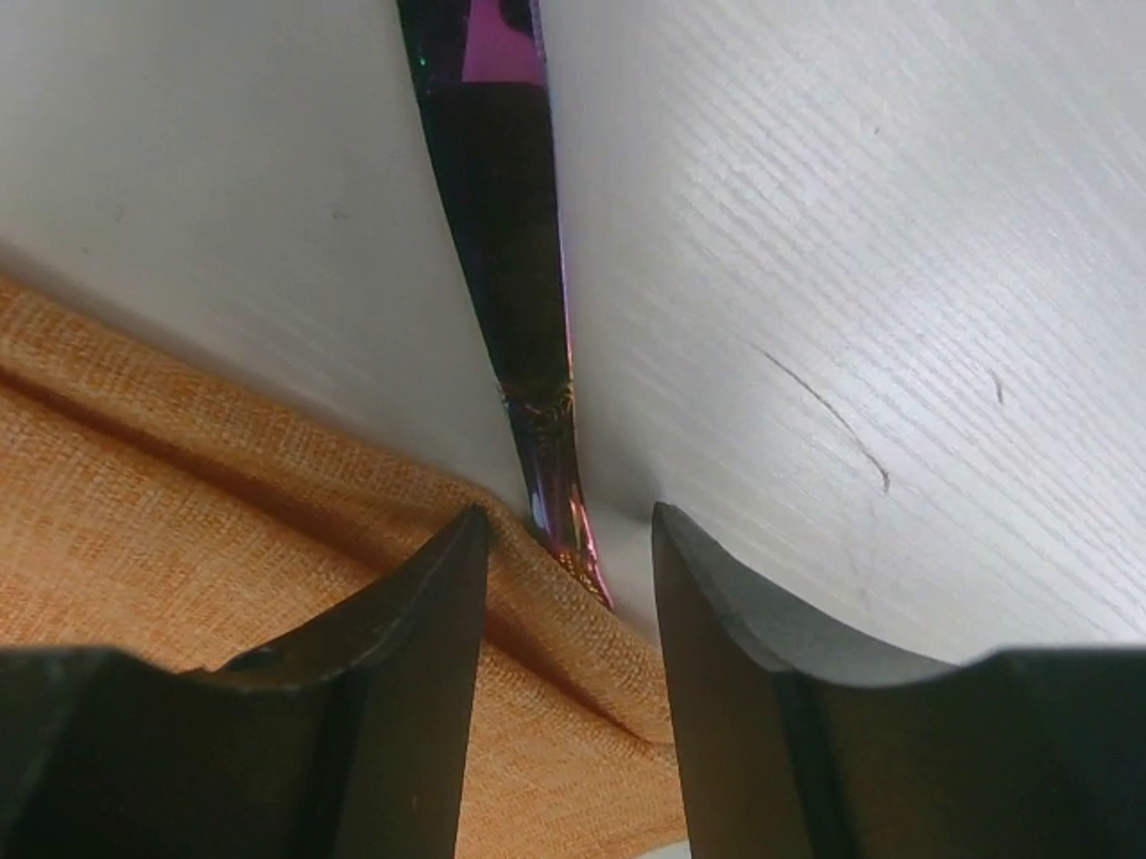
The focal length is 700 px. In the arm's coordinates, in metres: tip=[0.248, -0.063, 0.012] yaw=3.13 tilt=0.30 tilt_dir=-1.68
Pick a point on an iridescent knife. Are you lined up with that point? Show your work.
Iridescent knife: pixel (475, 52)
Spot straight below the gripper: (572, 511)
Gap right in the picture ≈ -0.015 m
Gap up in the picture ≈ 0.091 m
Picture right, in the arm's axes = (cos(yaw), sin(yaw)) = (cos(3.13), sin(3.13)) = (-1.000, 0.012)
Picture up, in the arm's axes = (-sin(yaw), cos(yaw)) = (-0.012, -1.000)
Move = gap right × picture right + gap up × picture up = -0.015 × (-1.000, 0.012) + 0.091 × (-0.012, -1.000) = (0.014, -0.091) m
Target = tip + move = (0.248, -0.063) + (0.014, -0.091) = (0.262, -0.154) m
Length of the move = √(0.014² + (-0.091)²) = 0.092 m
Lined up (within 0.02 m)? 0.092 ≥ 0.02, so no
